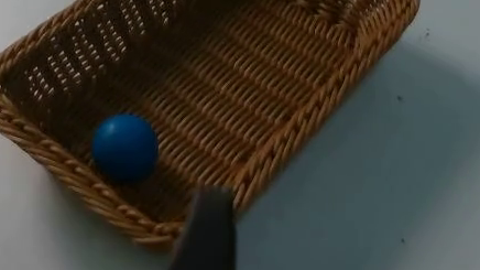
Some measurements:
Q: How wide is the blue ball near (124, 142), so I know how far to open the claw? Roughly is fine. Say it as you would aloud.
A: four centimetres
Q: Which is farther out, the blue ball near (124, 142) or the basket near (235, 34)?
A: the basket
